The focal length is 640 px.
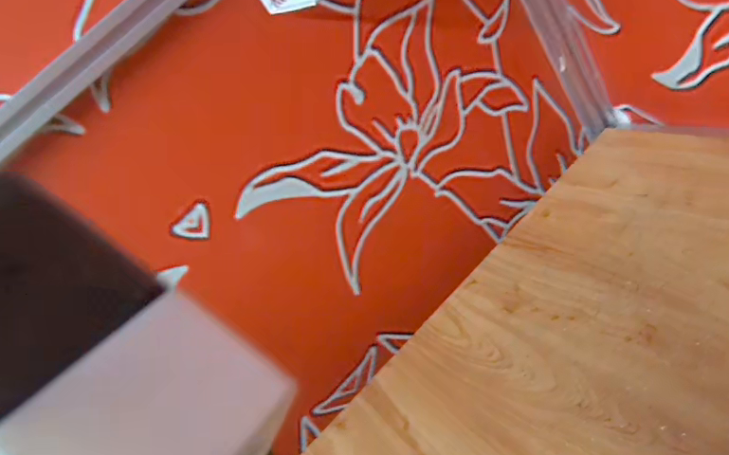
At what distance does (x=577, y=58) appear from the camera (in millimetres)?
832

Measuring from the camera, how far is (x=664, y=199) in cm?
65.5

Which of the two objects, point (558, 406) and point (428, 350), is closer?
point (558, 406)

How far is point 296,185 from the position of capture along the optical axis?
752mm

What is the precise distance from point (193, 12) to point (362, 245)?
0.939 feet

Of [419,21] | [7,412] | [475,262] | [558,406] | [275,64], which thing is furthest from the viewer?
[475,262]

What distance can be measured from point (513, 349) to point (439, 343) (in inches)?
4.37

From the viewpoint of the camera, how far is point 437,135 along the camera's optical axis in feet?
2.649

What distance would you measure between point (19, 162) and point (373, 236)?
0.358 meters

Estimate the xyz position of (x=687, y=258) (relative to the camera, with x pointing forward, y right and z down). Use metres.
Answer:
(0.573, 0.312, 0.027)

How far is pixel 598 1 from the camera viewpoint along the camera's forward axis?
757 millimetres

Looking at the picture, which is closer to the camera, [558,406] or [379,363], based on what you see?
[558,406]

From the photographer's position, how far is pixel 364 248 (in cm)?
79.2

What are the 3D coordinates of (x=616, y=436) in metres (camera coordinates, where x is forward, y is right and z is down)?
(0.478, 0.206, 0.159)

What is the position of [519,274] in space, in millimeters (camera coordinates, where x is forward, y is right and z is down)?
(729, 185, 53)

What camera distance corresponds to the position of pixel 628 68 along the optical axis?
2.570 feet

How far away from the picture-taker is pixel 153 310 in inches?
3.18

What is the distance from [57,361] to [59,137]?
25.45 inches

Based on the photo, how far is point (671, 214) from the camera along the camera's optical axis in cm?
63.4

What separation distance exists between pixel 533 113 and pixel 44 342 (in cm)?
83.6

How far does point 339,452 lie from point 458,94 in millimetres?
430

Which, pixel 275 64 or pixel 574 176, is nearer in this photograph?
pixel 275 64

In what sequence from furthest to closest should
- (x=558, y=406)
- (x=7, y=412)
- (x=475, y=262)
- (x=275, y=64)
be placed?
(x=475, y=262) > (x=275, y=64) > (x=558, y=406) > (x=7, y=412)
